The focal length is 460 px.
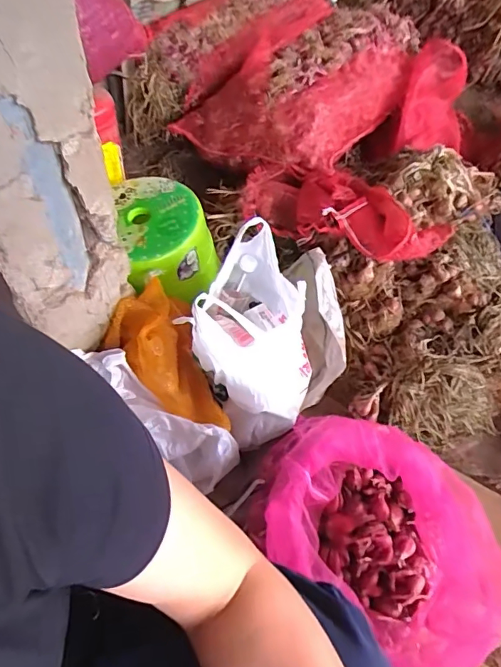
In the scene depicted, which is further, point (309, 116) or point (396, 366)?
point (309, 116)

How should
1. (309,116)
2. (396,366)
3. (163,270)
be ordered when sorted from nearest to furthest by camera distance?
(163,270), (396,366), (309,116)

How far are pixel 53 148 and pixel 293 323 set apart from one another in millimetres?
458

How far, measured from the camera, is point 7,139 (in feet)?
1.55

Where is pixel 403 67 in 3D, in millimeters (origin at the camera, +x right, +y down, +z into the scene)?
(456, -793, 1381)

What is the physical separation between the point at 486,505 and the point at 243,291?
0.60m

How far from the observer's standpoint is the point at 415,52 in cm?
143.2

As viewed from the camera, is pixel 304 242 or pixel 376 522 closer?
pixel 376 522

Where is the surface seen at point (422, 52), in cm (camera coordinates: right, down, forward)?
(52.5, -85.7, 141.7)

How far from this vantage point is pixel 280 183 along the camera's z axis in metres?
1.13

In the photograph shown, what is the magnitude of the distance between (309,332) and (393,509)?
0.45m

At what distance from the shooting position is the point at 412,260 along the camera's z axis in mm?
1011

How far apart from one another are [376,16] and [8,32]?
51.54 inches

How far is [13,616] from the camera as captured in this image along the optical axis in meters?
0.22

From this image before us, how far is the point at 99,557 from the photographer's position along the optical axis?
0.24 metres

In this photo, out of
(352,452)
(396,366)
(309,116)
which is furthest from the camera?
(309,116)

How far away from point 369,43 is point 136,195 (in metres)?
0.87

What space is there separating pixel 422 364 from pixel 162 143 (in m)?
0.94

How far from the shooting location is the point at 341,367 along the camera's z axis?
938mm

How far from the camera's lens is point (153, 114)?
4.117 feet

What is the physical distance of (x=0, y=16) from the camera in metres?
0.41

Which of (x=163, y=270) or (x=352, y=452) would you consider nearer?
(x=352, y=452)

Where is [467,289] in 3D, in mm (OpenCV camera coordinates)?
(460, -93, 986)
